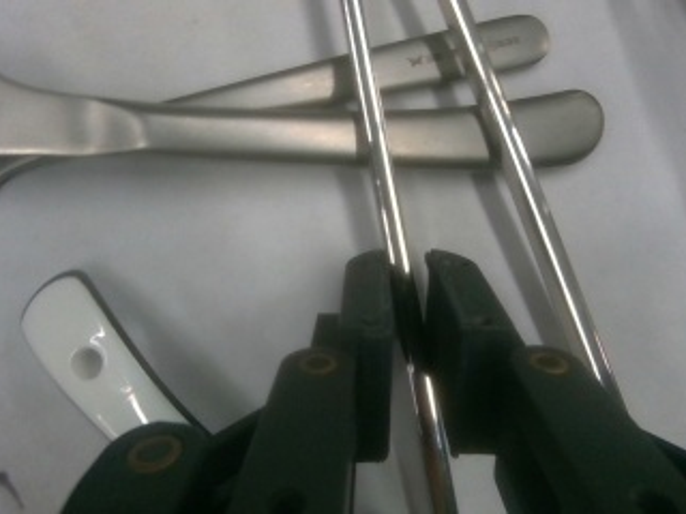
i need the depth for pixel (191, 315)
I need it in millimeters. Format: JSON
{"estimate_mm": 106}
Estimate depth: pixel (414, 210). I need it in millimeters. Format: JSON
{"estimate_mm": 112}
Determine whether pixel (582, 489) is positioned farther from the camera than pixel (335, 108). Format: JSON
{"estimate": false}
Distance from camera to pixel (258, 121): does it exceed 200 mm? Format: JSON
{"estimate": false}
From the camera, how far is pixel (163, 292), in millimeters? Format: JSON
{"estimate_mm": 106}
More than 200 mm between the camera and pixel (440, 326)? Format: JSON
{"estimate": false}
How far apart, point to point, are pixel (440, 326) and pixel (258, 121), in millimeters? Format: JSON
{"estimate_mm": 57}
